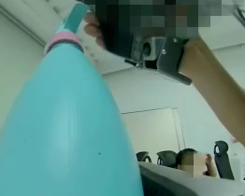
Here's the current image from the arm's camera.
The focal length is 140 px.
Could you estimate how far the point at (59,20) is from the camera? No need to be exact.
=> 1.8 m
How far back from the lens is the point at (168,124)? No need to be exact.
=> 2.4 m
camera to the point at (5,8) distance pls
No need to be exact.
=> 1.1 m
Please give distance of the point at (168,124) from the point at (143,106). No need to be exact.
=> 0.6 m
